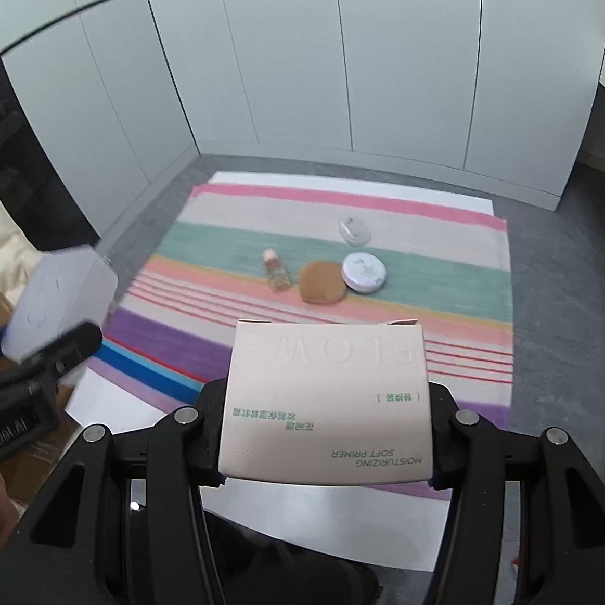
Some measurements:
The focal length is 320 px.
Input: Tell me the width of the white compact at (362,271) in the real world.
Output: 5.9 centimetres
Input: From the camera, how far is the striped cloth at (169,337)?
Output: About 39.9 centimetres.
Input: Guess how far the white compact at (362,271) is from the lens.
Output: Close to 40.5 centimetres.
